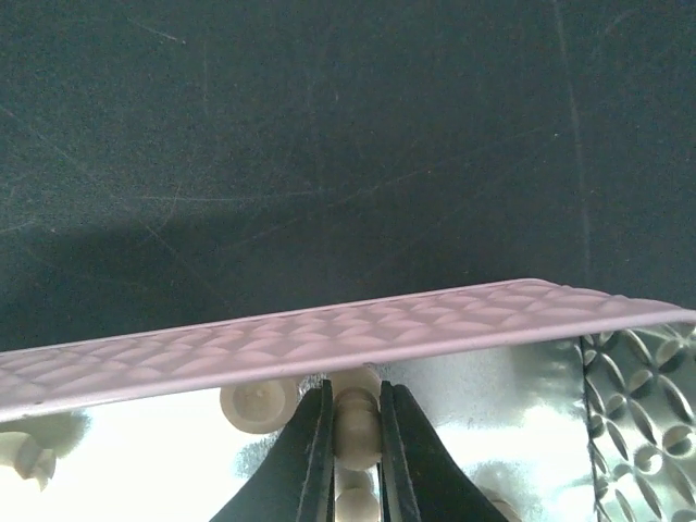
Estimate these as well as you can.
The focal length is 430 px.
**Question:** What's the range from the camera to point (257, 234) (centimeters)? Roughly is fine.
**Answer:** 11 cm

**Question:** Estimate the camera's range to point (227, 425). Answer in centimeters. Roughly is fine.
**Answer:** 11 cm

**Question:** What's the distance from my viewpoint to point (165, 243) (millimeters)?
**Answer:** 106 mm

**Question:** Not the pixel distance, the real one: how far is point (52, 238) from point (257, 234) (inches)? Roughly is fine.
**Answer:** 2 in

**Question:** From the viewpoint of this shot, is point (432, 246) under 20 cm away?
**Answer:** yes

